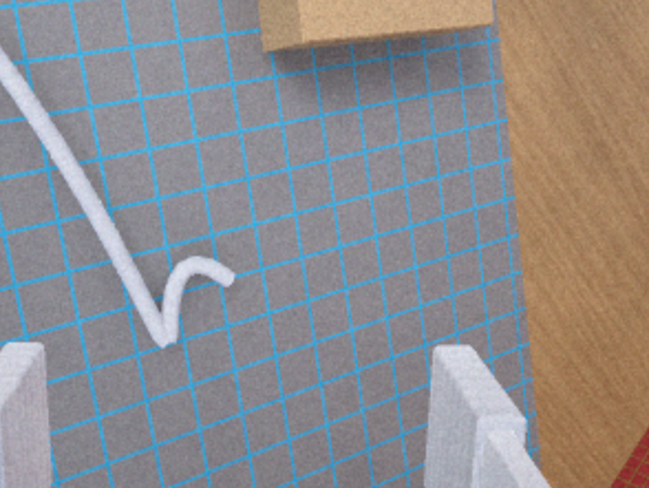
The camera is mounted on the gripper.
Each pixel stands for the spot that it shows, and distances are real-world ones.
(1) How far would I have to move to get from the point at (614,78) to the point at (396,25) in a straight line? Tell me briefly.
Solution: Straight line: 17.0 cm.
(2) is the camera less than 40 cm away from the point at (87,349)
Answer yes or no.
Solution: Yes.
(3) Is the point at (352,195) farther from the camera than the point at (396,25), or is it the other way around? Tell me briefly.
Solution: Farther: the point at (352,195)
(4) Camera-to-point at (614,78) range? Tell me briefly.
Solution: Maybe 37.8 cm.
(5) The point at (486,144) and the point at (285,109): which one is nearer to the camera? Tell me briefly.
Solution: The point at (285,109) is the nearer one.
